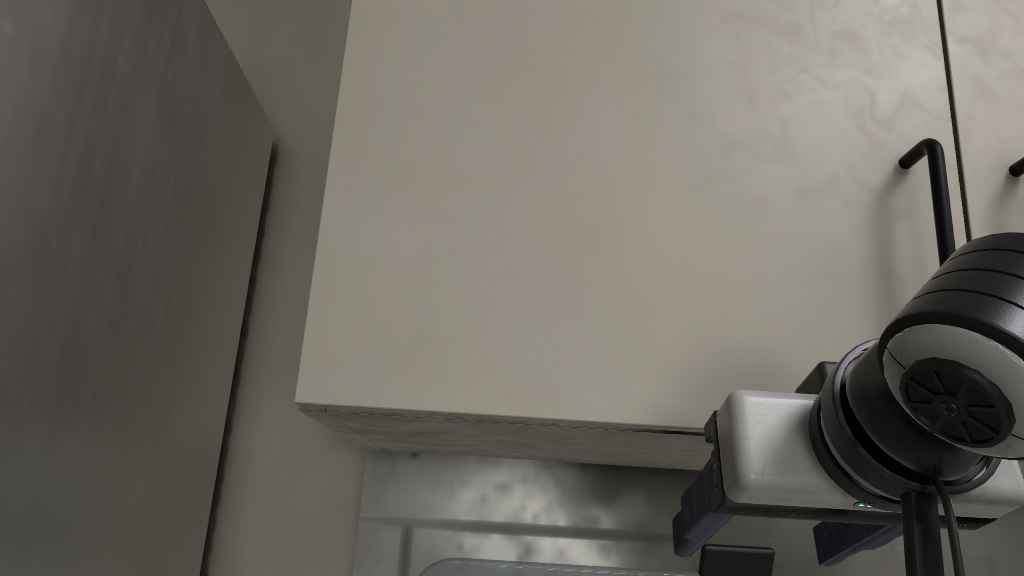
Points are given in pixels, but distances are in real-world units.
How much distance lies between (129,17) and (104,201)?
0.130 m

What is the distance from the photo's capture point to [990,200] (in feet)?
1.742

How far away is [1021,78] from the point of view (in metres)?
0.561

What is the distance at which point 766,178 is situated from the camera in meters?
0.530

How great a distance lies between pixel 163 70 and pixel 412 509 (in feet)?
1.536

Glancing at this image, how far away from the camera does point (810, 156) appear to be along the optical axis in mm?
536

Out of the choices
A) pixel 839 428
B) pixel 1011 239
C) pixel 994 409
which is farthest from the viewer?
pixel 839 428

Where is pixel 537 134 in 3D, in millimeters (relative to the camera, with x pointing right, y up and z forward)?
(18, 109, 533)

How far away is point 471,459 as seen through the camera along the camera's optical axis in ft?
2.575

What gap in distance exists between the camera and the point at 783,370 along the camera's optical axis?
19.29 inches

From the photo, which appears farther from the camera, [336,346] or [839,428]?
[336,346]

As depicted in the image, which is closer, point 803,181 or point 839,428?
point 839,428

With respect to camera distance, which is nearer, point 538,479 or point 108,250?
point 108,250

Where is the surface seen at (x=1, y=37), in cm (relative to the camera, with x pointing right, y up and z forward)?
(-26.5, 13.0, 39.0)

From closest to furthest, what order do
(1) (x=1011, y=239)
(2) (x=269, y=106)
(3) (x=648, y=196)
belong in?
(1) (x=1011, y=239) < (3) (x=648, y=196) < (2) (x=269, y=106)

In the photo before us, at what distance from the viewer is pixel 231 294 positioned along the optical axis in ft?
2.460

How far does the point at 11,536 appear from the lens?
0.426 metres

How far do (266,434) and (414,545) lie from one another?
0.636 feet

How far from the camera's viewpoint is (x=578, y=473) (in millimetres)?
785

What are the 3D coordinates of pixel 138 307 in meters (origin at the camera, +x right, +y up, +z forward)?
(-0.277, -0.014, 0.558)

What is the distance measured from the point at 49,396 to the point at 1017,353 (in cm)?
49.0

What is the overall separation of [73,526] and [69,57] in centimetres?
29.7

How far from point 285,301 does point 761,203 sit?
1.736 ft
